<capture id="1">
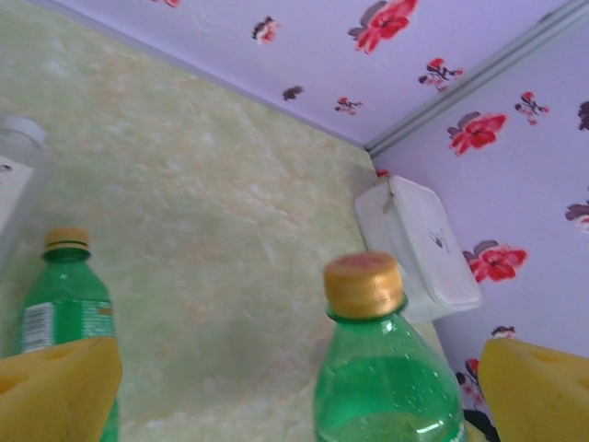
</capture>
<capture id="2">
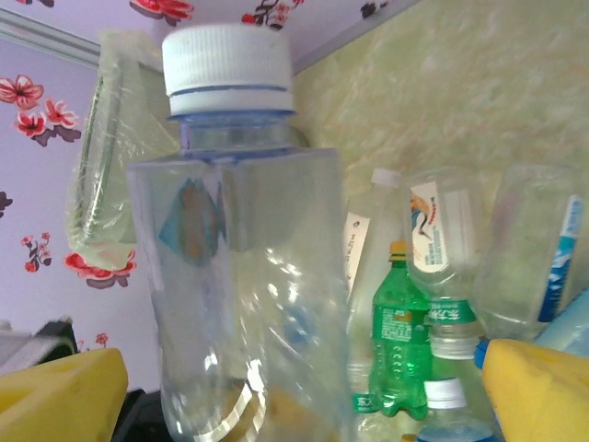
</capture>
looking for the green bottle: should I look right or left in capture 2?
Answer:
right
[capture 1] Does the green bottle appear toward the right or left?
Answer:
right
